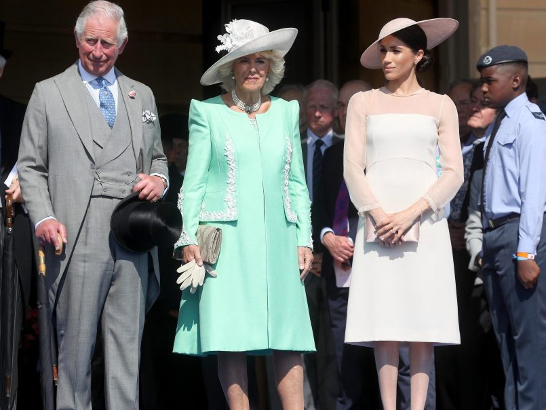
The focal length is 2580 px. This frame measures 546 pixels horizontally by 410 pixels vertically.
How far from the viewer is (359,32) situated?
2146 centimetres

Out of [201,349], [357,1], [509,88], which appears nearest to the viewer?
[201,349]

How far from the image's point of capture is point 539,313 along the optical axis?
14005 millimetres

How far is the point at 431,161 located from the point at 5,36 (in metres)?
8.94

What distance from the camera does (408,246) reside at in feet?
39.3

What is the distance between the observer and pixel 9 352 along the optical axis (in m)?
12.7

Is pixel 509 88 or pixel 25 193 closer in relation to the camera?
pixel 25 193

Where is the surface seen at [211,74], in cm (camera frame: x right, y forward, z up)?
(-30, 1241, 63)

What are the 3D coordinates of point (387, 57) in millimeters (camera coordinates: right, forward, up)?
(545, 12250, 701)

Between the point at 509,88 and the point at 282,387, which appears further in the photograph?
the point at 509,88

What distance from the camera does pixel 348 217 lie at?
47.9 feet

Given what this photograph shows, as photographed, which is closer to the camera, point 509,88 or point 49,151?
point 49,151

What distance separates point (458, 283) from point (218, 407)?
5.68ft

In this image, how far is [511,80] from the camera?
1455cm

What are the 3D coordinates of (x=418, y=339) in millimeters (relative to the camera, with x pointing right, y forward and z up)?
(671, 11853, -620)

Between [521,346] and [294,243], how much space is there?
7.23ft

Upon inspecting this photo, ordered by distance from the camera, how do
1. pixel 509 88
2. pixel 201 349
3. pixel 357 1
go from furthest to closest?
pixel 357 1 > pixel 509 88 > pixel 201 349

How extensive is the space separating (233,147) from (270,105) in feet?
1.52

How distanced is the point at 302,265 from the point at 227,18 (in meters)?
10.2

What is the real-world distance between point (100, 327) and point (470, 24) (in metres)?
8.28

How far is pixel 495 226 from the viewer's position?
14.3 m

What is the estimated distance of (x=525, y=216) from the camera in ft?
45.5

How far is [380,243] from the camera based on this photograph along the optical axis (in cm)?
1200
